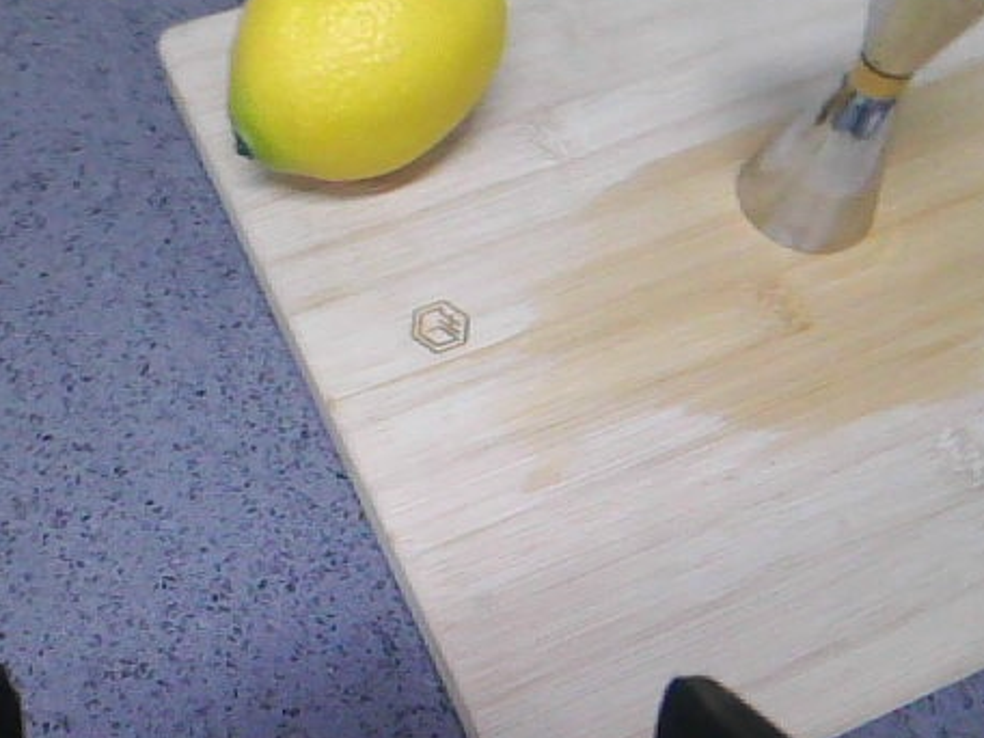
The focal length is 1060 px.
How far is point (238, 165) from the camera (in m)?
0.327
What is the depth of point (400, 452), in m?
0.286
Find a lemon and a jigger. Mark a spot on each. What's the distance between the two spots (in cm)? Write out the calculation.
Lemon: pixel (359, 65), depth ≈ 27.7 cm
Jigger: pixel (810, 184), depth ≈ 30.5 cm
Offset across the image ≈ 13.1 cm
Depth offset = 30.5 - 27.7 = 2.8 cm
Total distance = √(offset across the image² + depth offset²) = √(13.1² + 2.8²) = 13.4 cm
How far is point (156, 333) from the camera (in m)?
0.323
